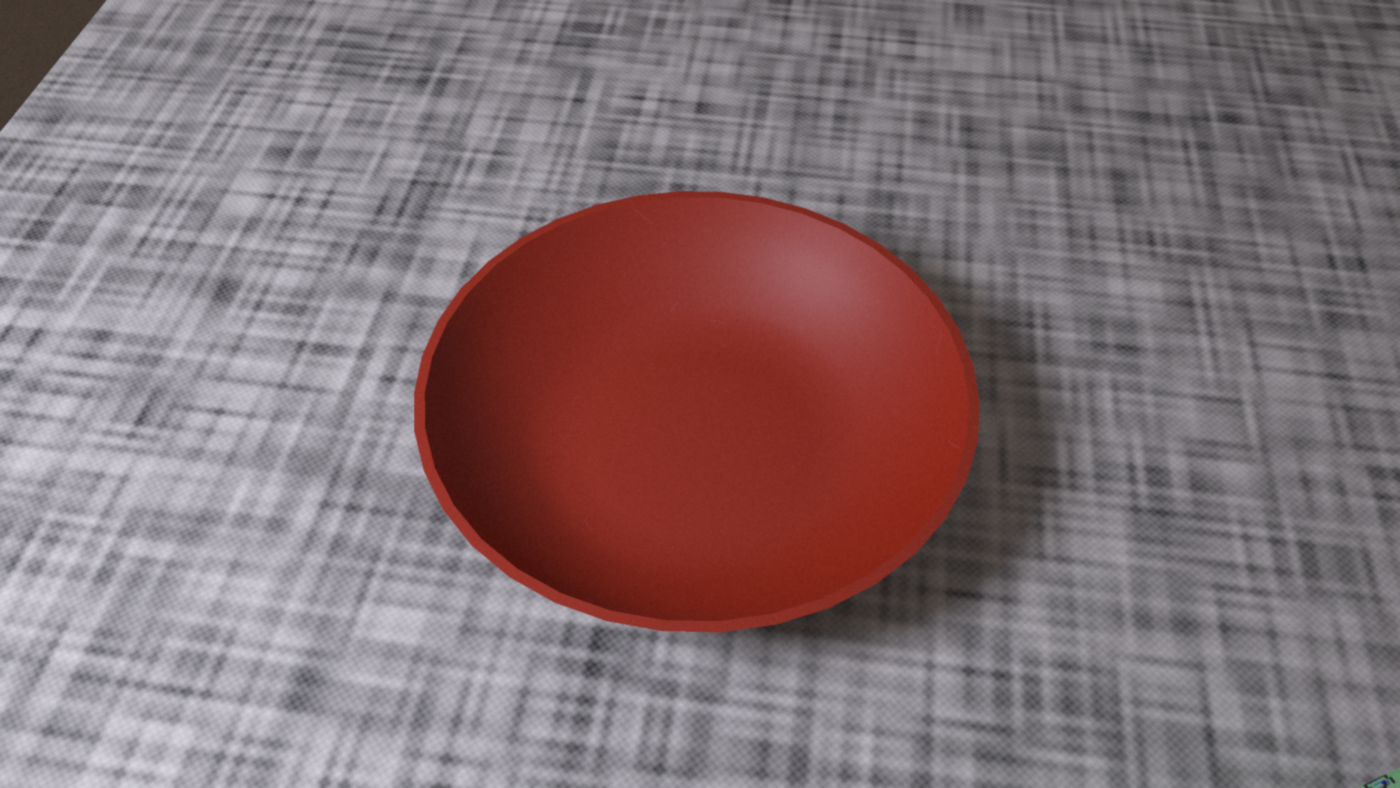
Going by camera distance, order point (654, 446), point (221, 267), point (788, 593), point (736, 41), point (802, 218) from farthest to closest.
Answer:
point (736, 41) → point (221, 267) → point (802, 218) → point (654, 446) → point (788, 593)

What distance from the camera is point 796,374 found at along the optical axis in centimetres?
37.2

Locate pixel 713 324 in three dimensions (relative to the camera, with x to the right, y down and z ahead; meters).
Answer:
(0.004, -0.023, 0.384)

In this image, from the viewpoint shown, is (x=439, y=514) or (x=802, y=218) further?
(x=802, y=218)

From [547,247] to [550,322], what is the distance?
24 millimetres

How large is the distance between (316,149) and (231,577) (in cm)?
18.4

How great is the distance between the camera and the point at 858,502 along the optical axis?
1.103 ft

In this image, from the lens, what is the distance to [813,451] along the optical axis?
354 mm

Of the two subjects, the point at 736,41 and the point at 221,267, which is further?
the point at 736,41

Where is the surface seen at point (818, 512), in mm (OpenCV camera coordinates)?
(34, 34, 339)

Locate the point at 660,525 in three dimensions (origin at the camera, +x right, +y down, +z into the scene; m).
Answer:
(-0.011, 0.038, 0.337)

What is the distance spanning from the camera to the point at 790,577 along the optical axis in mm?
317

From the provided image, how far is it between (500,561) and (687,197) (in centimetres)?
14.4

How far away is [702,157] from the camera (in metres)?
0.444

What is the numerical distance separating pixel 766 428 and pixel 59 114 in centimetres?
30.9

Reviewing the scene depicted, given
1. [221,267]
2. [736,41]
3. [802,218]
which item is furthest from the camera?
[736,41]

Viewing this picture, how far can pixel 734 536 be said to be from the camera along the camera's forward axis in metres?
0.335

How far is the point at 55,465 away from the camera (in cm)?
35.3

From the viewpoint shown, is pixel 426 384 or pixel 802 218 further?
pixel 802 218

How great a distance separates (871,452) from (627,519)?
74 mm

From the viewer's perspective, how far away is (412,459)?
35.6 cm

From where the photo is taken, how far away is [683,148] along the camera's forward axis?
447 millimetres

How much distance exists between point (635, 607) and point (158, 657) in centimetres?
13.0
